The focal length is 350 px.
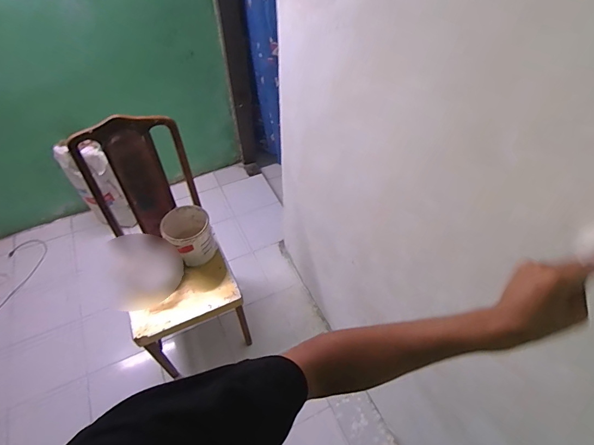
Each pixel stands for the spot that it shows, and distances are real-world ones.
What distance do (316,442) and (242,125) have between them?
177.8 centimetres

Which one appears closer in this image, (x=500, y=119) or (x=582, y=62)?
(x=582, y=62)

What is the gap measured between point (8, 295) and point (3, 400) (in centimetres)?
52.3

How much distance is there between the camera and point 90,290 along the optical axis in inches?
74.45

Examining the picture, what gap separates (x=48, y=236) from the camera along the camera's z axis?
2147mm

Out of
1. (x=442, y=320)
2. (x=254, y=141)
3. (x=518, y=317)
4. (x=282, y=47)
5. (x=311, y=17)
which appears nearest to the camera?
(x=518, y=317)

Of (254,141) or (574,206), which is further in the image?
(254,141)

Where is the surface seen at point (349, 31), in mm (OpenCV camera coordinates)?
(115, -412, 752)

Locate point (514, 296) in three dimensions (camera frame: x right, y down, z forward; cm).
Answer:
(24.3, 8.3, 38.3)

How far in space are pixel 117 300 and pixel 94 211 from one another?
66.8 cm

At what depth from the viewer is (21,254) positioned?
2103 mm

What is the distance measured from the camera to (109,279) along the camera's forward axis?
188.5cm

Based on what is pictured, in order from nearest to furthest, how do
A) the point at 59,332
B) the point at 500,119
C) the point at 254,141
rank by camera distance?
1. the point at 500,119
2. the point at 59,332
3. the point at 254,141

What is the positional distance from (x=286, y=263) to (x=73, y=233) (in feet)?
4.117

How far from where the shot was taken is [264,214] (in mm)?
2320

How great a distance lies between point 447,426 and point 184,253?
116.8 centimetres

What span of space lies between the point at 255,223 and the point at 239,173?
0.423 metres

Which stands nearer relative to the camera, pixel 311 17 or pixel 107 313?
pixel 311 17

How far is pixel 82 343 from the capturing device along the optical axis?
6.097ft

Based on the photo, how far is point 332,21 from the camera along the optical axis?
0.799 m

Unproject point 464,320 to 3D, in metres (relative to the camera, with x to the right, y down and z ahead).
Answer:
(0.201, 0.117, 0.413)

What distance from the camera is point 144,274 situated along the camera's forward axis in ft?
5.895

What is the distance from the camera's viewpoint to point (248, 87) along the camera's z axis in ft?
6.717
